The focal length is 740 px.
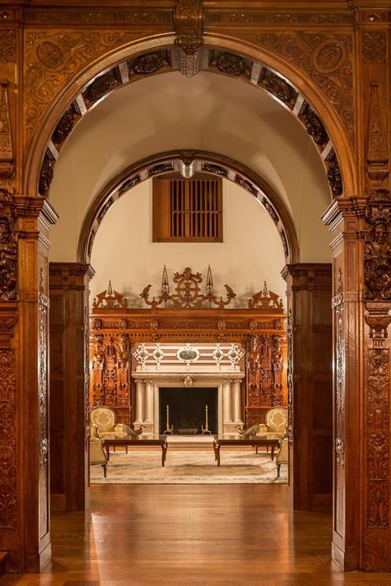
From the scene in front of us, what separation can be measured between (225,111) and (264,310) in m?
8.27

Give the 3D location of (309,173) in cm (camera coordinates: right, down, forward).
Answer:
(128, -134, 838)

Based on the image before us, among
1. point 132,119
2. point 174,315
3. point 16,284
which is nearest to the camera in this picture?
point 16,284

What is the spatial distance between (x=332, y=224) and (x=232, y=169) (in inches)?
123

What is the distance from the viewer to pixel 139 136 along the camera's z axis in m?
8.34

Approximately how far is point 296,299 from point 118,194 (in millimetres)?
2547

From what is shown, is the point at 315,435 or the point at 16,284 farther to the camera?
the point at 315,435

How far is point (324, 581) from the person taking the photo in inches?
209

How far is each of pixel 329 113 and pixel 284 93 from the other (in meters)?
0.51

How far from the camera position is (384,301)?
217 inches

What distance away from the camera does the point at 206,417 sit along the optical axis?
16076 mm

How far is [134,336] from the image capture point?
51.8 feet

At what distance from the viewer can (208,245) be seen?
16.2 m

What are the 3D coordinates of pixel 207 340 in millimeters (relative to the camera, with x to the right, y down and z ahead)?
(249, 1013, 15760)

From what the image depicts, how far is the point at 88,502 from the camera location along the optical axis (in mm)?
8861

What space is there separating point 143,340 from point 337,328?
1015 cm

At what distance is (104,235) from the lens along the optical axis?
52.0 ft

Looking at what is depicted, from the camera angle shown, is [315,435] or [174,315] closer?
[315,435]

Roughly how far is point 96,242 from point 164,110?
807cm

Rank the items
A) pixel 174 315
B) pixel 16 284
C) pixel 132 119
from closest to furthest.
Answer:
pixel 16 284 → pixel 132 119 → pixel 174 315

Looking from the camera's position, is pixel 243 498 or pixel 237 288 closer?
pixel 243 498

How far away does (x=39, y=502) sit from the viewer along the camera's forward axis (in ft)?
18.2

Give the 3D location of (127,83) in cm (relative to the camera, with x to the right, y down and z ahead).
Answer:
(-55, -172, 610)
